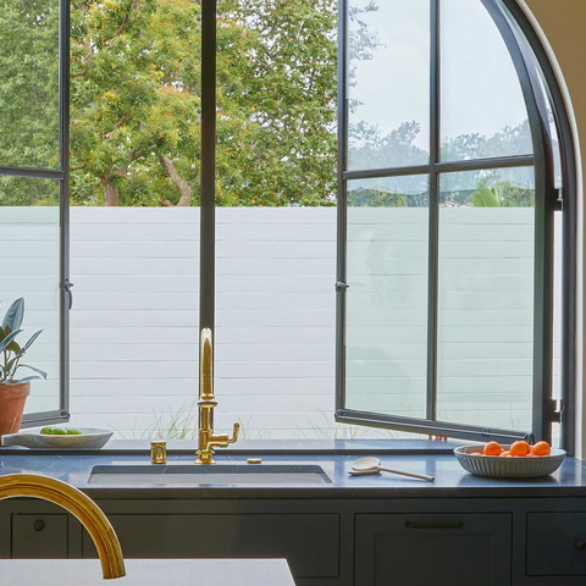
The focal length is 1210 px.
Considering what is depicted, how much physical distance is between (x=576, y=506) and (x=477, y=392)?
65 centimetres

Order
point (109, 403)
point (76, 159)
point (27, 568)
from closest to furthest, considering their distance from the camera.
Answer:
point (27, 568)
point (109, 403)
point (76, 159)

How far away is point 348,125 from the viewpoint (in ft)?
13.5

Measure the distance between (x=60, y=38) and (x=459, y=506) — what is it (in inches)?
81.0

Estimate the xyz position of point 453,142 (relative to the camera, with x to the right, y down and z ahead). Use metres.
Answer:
(0.52, -0.49, 4.00)

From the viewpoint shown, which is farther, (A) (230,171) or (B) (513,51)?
(A) (230,171)

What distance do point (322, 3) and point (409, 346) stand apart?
602cm

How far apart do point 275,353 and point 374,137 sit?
7.24 feet

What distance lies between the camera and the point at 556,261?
398 centimetres

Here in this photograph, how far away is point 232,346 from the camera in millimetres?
5774

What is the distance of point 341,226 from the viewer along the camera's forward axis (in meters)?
4.14

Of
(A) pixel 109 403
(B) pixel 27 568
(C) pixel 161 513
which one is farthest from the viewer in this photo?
(A) pixel 109 403

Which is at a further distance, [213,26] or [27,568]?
[213,26]

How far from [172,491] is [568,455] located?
4.46 ft

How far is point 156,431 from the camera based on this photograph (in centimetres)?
601

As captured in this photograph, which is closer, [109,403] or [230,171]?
[109,403]

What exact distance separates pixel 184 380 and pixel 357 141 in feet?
8.45

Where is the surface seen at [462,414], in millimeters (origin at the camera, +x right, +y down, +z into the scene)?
(547, 394, 3986)

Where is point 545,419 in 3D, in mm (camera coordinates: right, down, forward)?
(809, 407, 3973)

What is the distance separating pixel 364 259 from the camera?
4.08 metres

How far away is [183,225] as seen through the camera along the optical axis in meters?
5.61

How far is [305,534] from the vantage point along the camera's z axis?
3.35m

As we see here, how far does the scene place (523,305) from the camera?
398 cm
